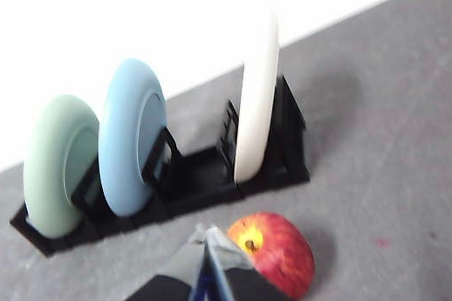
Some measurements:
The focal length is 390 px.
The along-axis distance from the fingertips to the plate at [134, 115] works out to 295 millimetres.
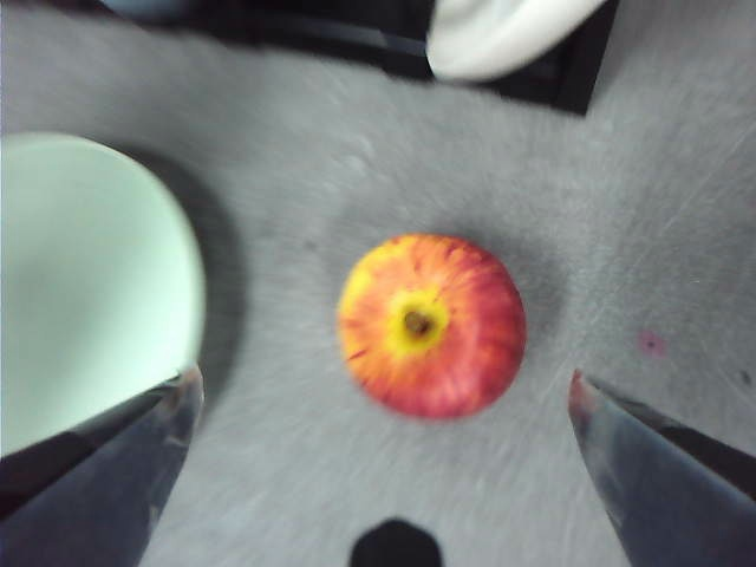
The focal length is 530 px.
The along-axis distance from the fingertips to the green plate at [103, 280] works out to 144 millimetres.
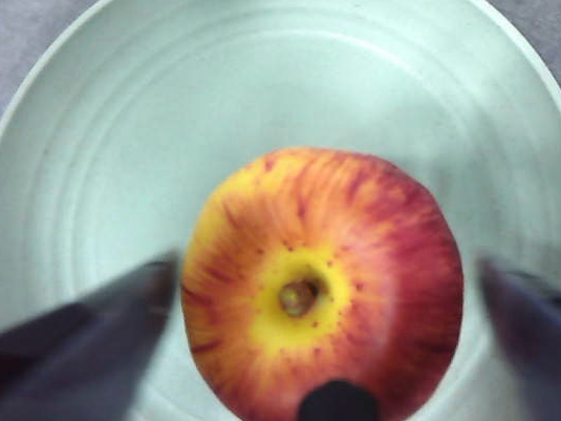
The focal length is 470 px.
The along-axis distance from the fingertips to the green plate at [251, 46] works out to 77 millimetres.
